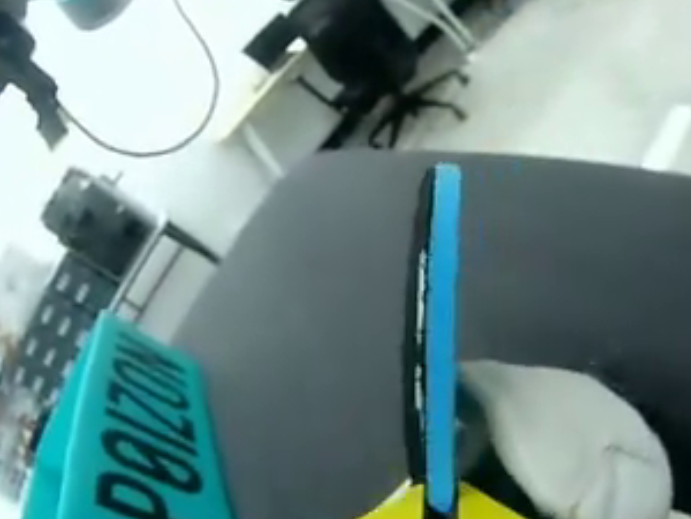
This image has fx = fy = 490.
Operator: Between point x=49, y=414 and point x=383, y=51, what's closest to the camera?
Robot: Point x=383, y=51.
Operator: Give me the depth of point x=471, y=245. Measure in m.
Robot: 0.35 m.
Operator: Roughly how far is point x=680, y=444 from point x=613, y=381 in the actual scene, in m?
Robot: 0.05 m.
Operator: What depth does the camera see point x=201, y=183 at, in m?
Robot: 2.91 m.
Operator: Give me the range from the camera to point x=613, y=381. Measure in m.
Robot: 0.20 m.
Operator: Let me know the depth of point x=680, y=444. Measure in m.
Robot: 0.16 m.
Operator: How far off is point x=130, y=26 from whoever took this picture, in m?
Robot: 2.54 m.
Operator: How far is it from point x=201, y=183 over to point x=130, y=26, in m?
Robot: 1.12 m.
